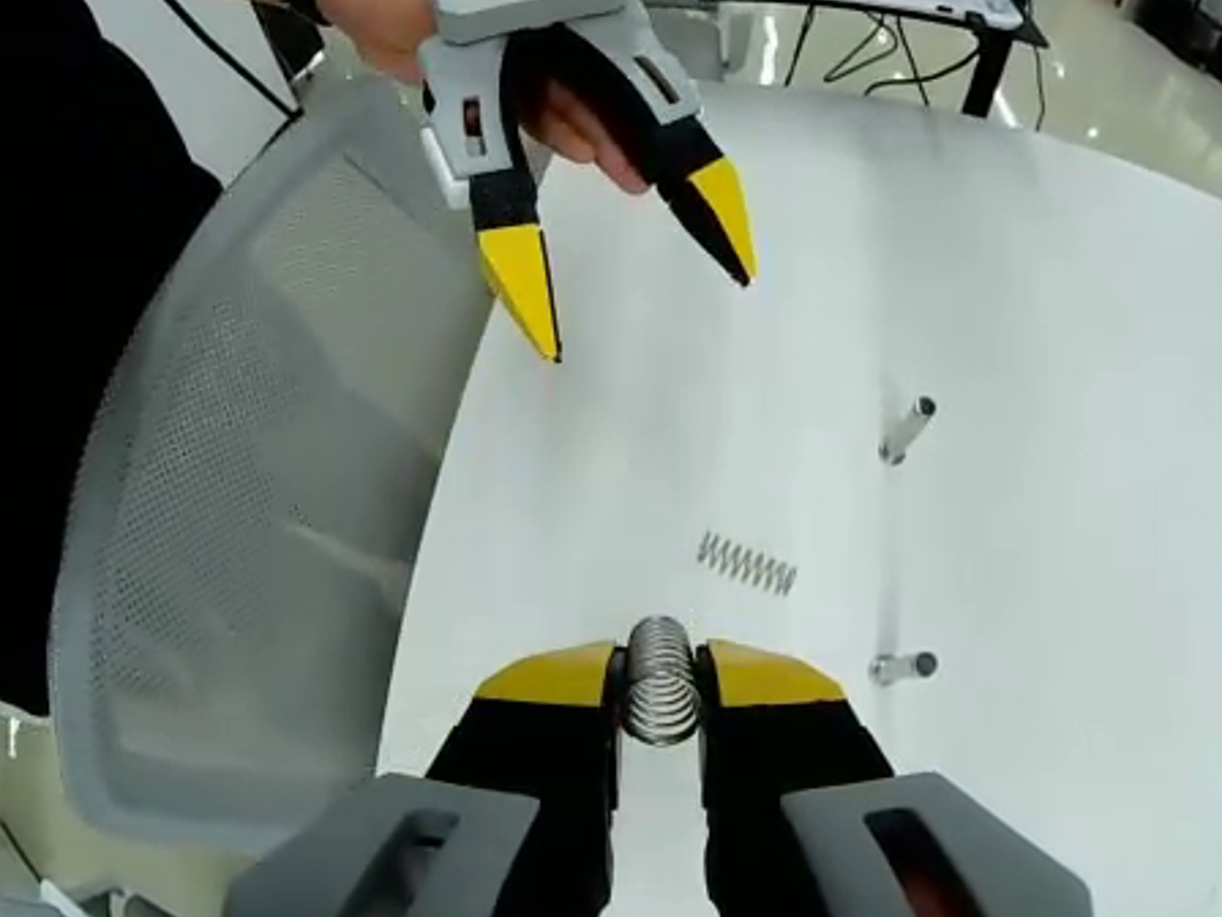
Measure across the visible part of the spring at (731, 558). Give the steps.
Actual size ~ 5.4 cm
Edge pixels: (699, 546), (793, 583)
Size in pixels = sqrt((793 - 699)**2 + (583 - 546)**2) = 101 px
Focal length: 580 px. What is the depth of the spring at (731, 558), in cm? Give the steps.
Distance from the camera = focal length * actual size / size in pixels = 580 * 5.4 / 101 = 31.0 cm
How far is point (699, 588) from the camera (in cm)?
28.7
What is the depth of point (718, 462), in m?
0.320
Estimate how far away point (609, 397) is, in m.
0.344
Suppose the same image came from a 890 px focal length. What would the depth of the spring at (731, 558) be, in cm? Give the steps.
Distance from the camera = focal length * actual size / size in pixels = 890 * 5.4 / 101 = 47.6 cm
